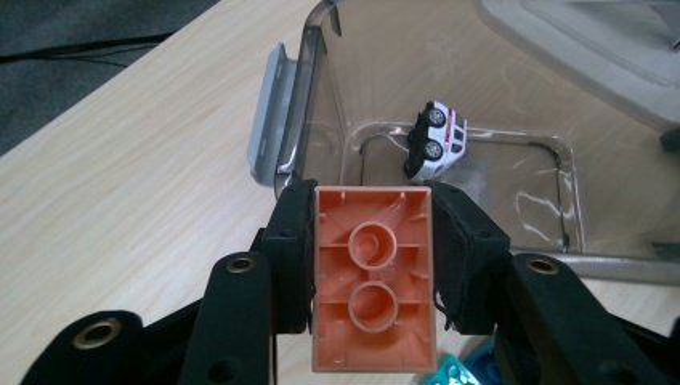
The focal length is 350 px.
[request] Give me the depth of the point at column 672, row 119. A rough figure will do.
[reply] 301 mm
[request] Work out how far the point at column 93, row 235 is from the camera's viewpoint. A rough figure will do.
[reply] 308 mm
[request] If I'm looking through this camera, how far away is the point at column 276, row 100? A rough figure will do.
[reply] 204 mm
